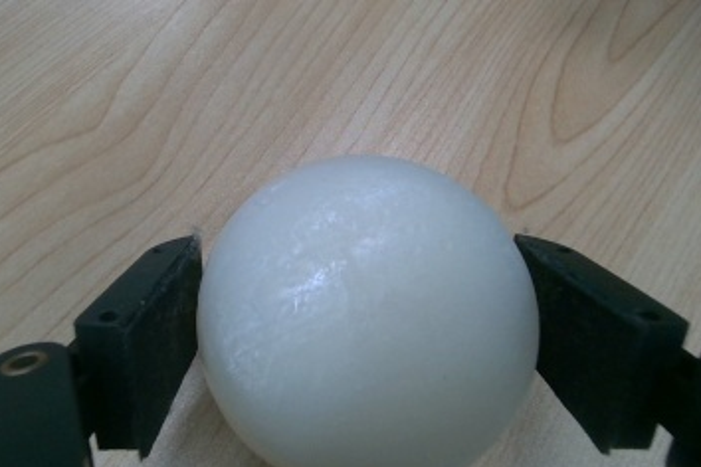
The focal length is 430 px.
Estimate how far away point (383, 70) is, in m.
0.14
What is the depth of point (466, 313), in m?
0.07
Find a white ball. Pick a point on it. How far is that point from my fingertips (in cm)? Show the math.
Where the fingertips would meet: pixel (347, 266), depth ~ 11.4 cm
White ball: pixel (367, 319), depth ~ 6.8 cm
Ahead = object depth - fingertip depth = 6.8 - 11.4 = -4.6 cm
Right of the fingertips ~ -0.1 cm
Down from the fingertips ~ 0.6 cm
Total distance = sqrt(ahead**2 + right**2 + down**2) = sqrt((-4.6)**2 + (-0.1)**2 + 0.6**2) = 4.6 cm
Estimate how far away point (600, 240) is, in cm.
11.7
